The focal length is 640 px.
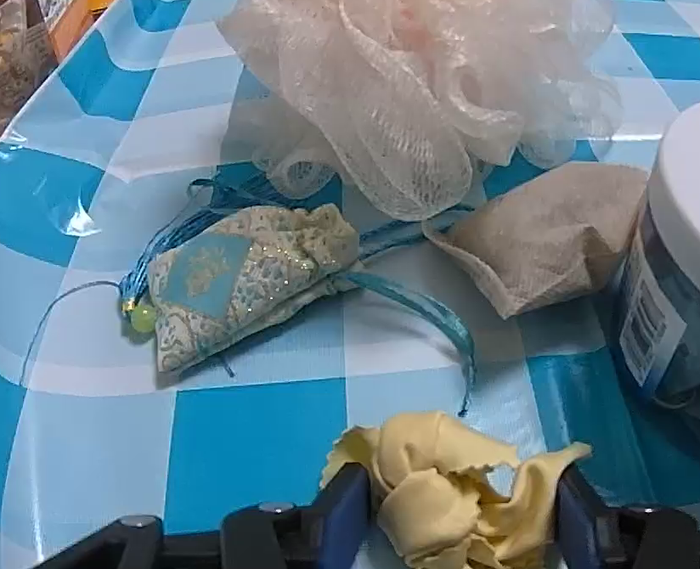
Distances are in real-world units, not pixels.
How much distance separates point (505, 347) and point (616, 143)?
0.129 meters

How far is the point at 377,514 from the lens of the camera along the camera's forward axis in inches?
5.81

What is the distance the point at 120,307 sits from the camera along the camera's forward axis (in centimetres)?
22.4

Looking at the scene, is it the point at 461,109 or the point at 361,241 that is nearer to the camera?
the point at 461,109

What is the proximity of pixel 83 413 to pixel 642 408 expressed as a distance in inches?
7.01

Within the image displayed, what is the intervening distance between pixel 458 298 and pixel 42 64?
9.86 inches

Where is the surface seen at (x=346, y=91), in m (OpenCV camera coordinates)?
(-0.002, -0.057, 0.181)

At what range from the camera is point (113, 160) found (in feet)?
0.949

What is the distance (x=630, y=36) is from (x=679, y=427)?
0.877 ft

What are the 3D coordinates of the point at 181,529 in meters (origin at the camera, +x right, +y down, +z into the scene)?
(-0.050, 0.068, 0.167)

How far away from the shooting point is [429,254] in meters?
0.225

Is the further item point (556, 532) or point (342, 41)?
point (342, 41)

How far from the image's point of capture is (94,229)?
0.838 feet

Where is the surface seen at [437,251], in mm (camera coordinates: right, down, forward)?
(31, -12, 225)

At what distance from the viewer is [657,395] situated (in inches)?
6.42

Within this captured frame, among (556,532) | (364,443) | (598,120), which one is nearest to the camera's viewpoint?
(556,532)

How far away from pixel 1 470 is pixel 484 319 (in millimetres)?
164

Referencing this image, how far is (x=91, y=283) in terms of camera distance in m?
0.234

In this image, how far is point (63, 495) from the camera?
0.174m

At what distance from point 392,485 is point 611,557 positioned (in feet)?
0.211

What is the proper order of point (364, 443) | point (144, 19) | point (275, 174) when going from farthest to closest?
point (144, 19) > point (275, 174) > point (364, 443)

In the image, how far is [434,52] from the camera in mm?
181

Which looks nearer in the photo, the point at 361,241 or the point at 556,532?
the point at 556,532
